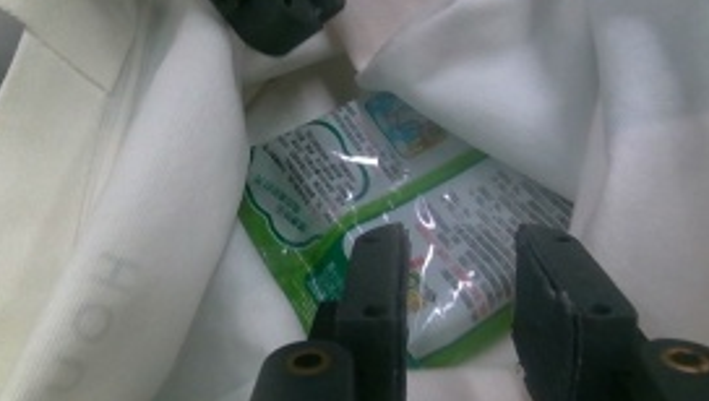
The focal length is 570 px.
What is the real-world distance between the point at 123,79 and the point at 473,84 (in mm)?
107

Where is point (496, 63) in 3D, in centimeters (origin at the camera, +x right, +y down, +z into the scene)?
(4.4, -4.2, 17.4)

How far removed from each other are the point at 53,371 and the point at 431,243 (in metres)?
0.107

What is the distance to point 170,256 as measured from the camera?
0.145 m

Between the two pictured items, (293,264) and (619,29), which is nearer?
(619,29)

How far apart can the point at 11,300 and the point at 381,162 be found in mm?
113

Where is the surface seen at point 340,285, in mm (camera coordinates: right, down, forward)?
(-4, 26, 176)

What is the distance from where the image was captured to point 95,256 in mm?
133

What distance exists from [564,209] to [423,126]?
0.188ft

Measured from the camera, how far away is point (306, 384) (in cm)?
6.4

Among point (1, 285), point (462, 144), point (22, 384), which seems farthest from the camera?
point (462, 144)

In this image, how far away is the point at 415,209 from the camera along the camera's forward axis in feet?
0.602

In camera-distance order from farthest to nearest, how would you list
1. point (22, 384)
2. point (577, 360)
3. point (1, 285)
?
point (1, 285), point (22, 384), point (577, 360)

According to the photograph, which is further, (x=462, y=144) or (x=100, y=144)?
(x=462, y=144)

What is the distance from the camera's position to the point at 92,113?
17.6cm

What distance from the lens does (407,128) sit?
20.1cm

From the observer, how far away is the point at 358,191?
0.618 feet

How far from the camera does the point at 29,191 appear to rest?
16.0 centimetres

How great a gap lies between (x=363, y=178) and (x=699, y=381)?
140mm

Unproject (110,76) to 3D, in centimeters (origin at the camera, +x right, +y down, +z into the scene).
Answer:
(-7.3, -3.7, 18.1)

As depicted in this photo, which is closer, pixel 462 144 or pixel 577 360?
pixel 577 360

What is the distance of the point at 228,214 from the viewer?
163mm

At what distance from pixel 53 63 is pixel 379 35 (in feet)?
0.346
